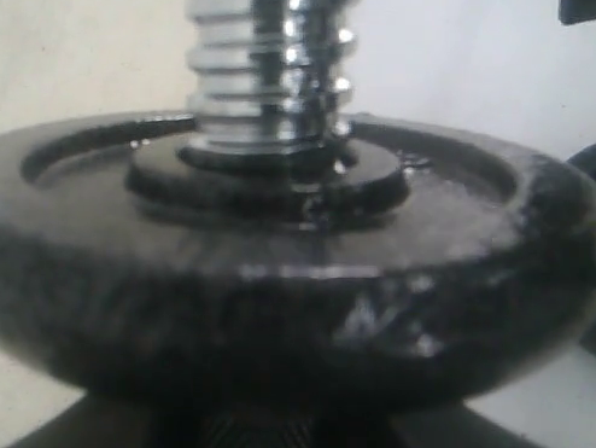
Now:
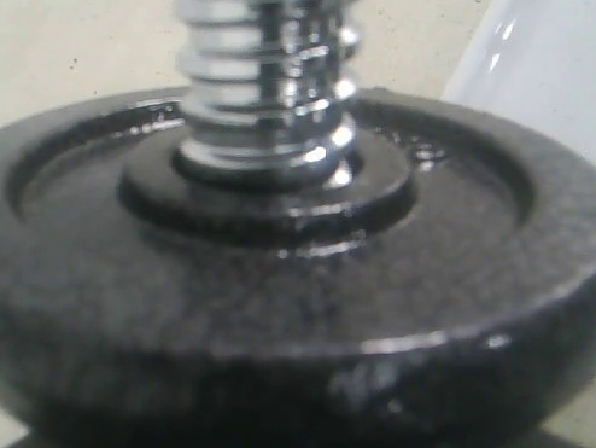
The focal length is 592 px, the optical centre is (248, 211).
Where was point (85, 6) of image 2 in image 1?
out of view
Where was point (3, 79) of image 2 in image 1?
out of view
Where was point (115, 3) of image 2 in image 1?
out of view
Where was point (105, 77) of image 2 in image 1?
out of view
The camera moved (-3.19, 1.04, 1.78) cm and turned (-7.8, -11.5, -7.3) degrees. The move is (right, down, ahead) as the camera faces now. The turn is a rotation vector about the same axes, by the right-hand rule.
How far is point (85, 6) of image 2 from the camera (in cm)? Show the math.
Match in image 1: out of view, so can't triangulate
Estimated depth ≈ 39.7 cm
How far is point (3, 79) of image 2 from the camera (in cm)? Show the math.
Match in image 1: out of view, so can't triangulate
Estimated depth ≈ 41.2 cm
